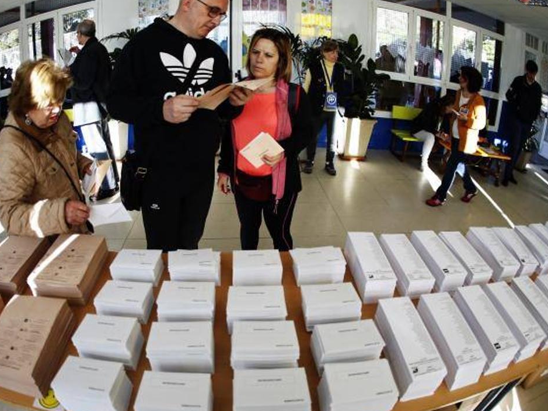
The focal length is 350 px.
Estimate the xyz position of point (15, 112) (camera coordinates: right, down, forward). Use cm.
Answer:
(-112, -40, 139)

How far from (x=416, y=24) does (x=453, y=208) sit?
2.18 m

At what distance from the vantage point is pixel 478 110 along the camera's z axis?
13.1 ft

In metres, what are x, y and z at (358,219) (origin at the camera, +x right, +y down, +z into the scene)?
(0.91, 0.15, 3.97)

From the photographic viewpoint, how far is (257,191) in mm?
2210

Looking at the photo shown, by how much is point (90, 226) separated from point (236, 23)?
3.97 metres

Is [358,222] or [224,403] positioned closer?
[224,403]

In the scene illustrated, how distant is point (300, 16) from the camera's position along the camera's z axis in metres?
4.89

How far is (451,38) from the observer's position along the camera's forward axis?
13.0 ft

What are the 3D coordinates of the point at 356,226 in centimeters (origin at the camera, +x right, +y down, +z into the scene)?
(86, 23, 382)

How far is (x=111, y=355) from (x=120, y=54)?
142 centimetres

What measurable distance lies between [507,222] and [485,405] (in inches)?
109

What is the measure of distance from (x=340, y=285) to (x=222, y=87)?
1003 millimetres

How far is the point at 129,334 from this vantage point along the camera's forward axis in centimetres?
111

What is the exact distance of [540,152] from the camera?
353 cm

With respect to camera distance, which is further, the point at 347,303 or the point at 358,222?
the point at 358,222

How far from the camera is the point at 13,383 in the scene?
40.4 inches

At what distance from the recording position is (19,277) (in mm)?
1350

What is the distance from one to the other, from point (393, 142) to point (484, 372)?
5.14 meters

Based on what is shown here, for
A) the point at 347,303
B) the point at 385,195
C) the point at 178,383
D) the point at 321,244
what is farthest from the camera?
the point at 385,195

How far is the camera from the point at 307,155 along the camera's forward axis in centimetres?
523

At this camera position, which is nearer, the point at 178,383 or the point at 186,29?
the point at 178,383

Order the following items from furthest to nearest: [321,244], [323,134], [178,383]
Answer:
[323,134] → [321,244] → [178,383]
